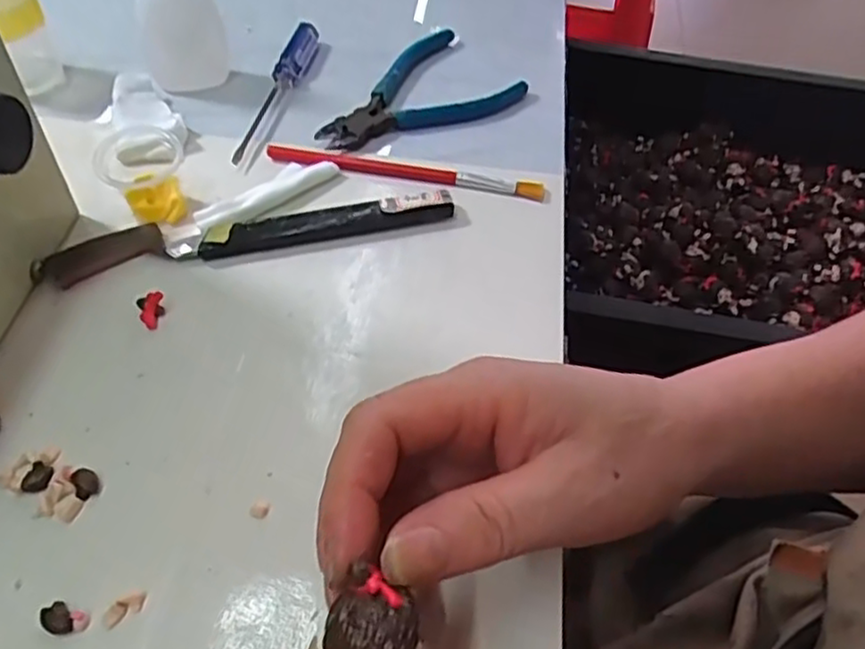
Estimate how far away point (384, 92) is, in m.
0.397
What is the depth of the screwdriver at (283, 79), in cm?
40.4
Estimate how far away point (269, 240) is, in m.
0.331
